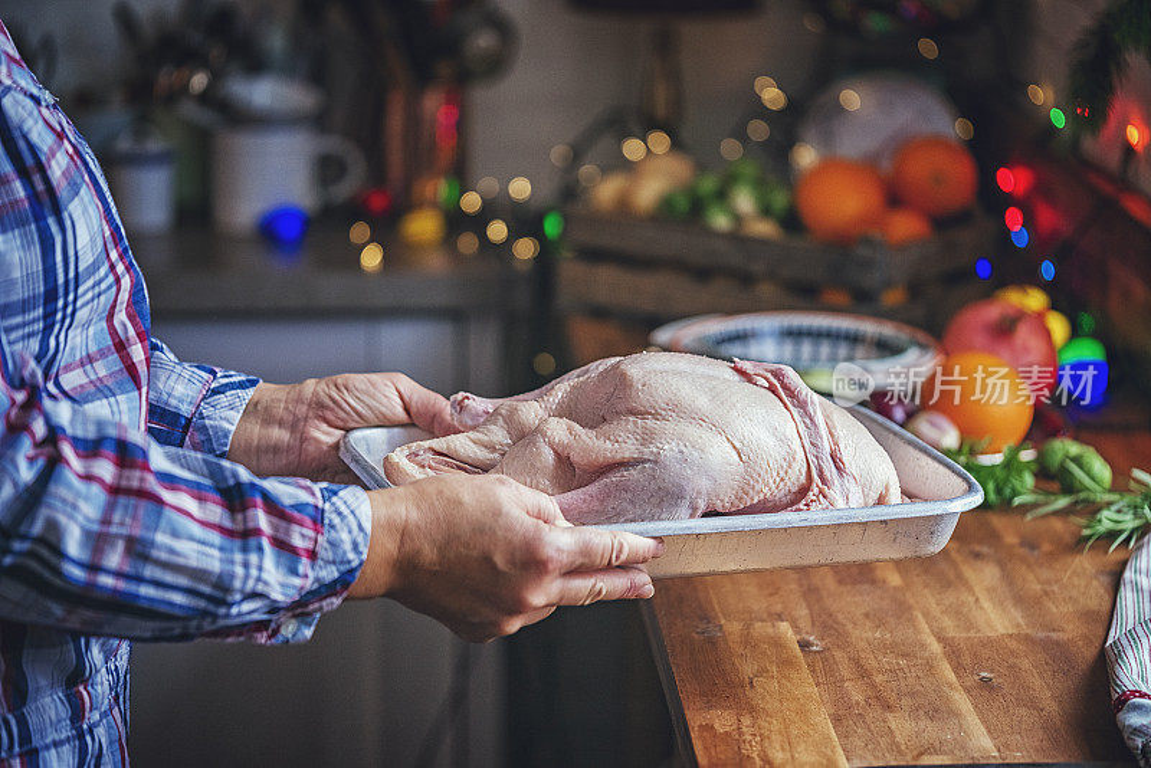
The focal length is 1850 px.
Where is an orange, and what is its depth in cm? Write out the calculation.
Location: (980, 399)
Endpoints: (935, 370), (1027, 427)
Size in the image = √((1027 - 935)² + (427 - 370)²) = 108 px
Physical size ≈ 7.4 cm
Depth = focal length × physical size / size in the image = 1850 × 7.4 / 108 = 126.8 cm
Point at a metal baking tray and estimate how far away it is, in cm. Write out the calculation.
Location: (776, 528)
Endpoints: (340, 455), (974, 506)
Size in the image = √((974 - 340)² + (506 - 455)²) = 636 px
Physical size ≈ 33.6 cm
Depth = focal length × physical size / size in the image = 1850 × 33.6 / 636 = 97.7 cm
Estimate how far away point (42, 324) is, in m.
0.91
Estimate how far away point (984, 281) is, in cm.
160.3
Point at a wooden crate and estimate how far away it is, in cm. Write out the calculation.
Location: (781, 256)
Endpoints: (570, 243), (989, 252)
Size in the image = √((989 - 570)² + (252 - 243)²) = 419 px
Physical size ≈ 36.0 cm
Depth = focal length × physical size / size in the image = 1850 × 36.0 / 419 = 158.9 cm
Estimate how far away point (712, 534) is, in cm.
95.3
